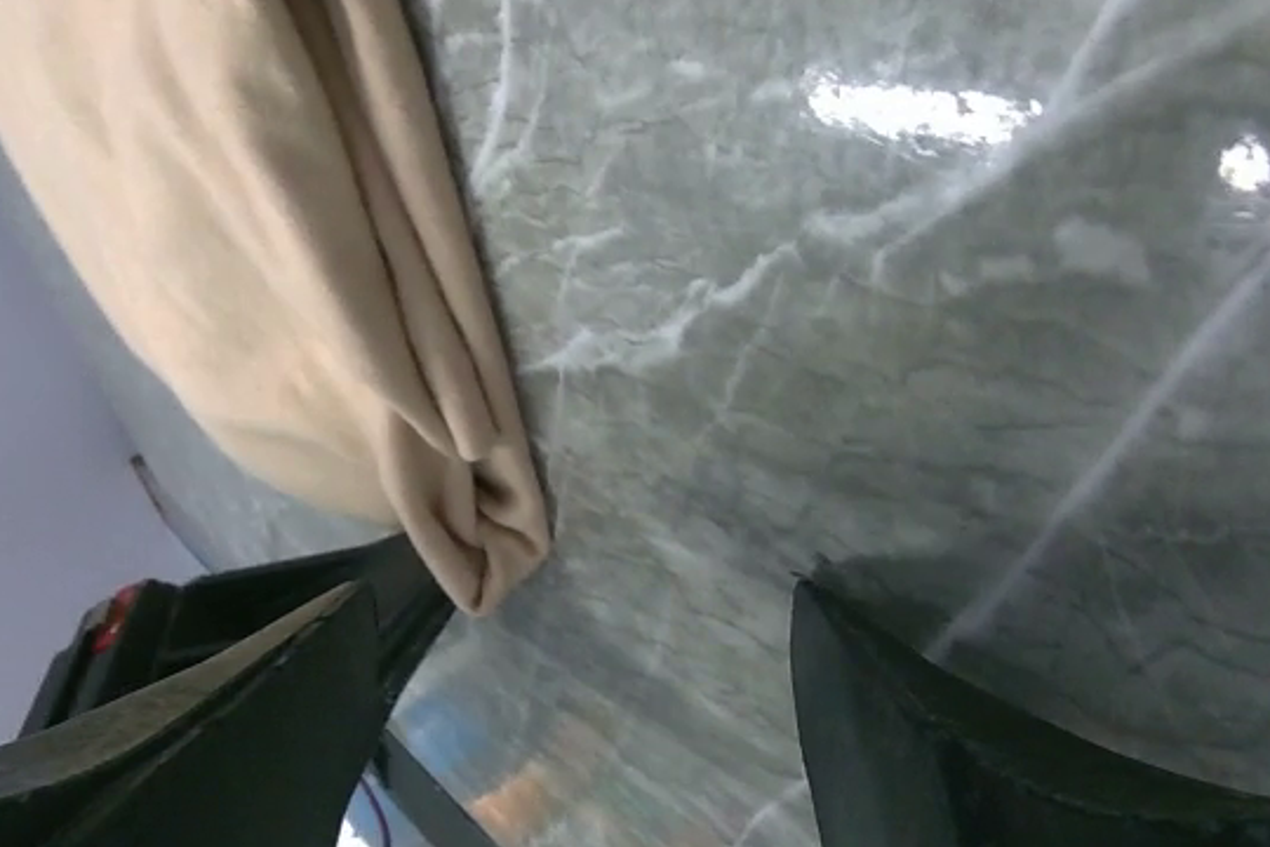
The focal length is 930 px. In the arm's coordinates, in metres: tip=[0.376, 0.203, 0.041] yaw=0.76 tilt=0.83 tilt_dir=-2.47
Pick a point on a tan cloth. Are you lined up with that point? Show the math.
Tan cloth: at (205, 99)
Where the gripper would land if lowered straight down: (698, 519)
Gap right in the picture ≈ -0.091 m
Gap up in the picture ≈ 0.054 m
Picture right, in the arm's axes = (cos(yaw), sin(yaw)) = (cos(0.76), sin(0.76)) = (0.725, 0.689)
Picture up, in the arm's axes = (-sin(yaw), cos(yaw)) = (-0.689, 0.725)
Move = gap right * picture right + gap up * picture up = -0.091 * (0.725, 0.689) + 0.054 * (-0.689, 0.725) = (-0.103, -0.024) m
Goal = tip + move = (0.376, 0.203) + (-0.103, -0.024) = (0.273, 0.179) m
Length of the move = sqrt((-0.103)^2 + (-0.024)^2) = 0.106 m
Lined up (within 0.02 m)? 0.106 >= 0.02, so no
